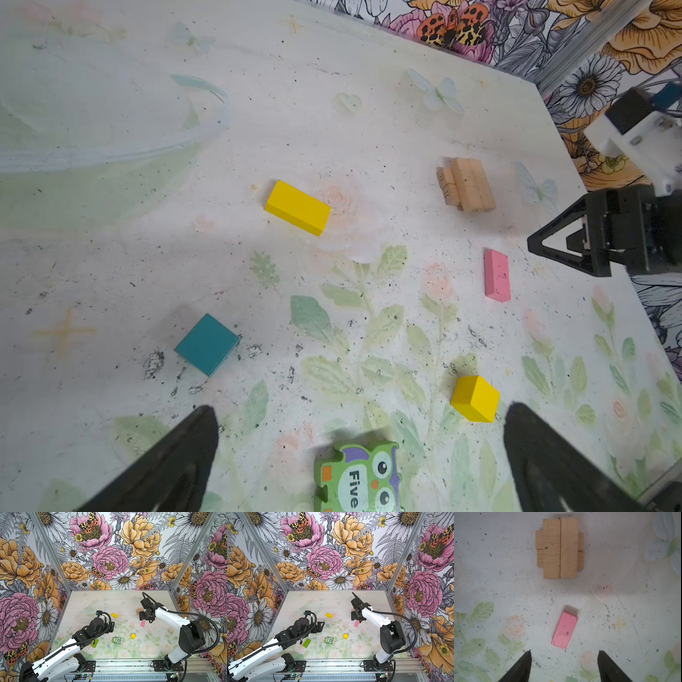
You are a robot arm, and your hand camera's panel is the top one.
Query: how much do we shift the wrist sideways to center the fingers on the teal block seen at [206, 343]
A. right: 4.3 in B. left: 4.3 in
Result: B.
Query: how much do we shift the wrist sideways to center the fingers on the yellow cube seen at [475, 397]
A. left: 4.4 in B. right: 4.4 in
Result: B.
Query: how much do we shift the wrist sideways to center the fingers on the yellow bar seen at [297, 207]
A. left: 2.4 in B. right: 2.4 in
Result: A.
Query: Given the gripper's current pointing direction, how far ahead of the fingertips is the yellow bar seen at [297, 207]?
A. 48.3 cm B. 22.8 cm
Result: B.
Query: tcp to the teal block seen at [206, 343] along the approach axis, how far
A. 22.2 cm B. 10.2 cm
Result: B.
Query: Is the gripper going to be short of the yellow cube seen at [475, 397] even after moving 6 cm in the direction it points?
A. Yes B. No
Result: A.
